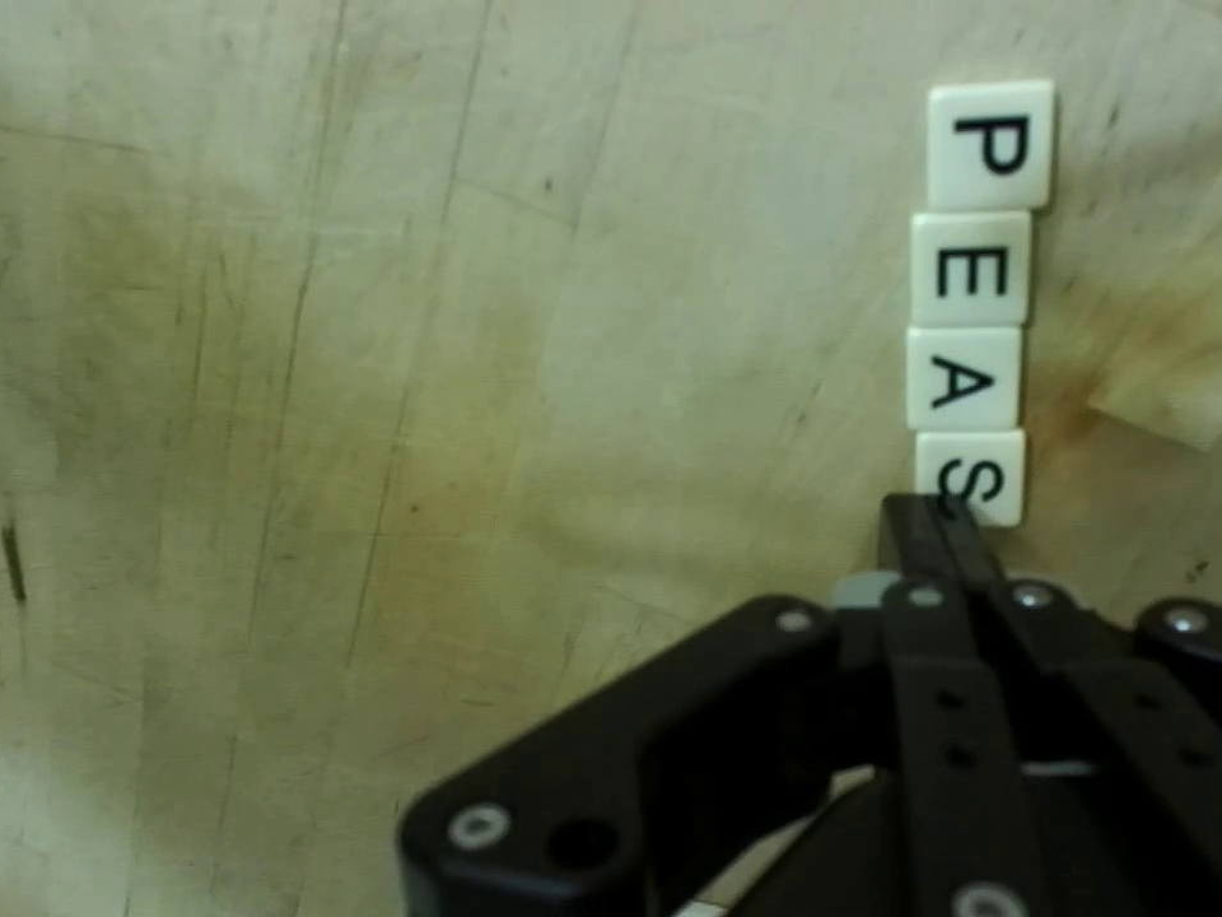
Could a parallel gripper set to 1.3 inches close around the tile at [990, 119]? Yes
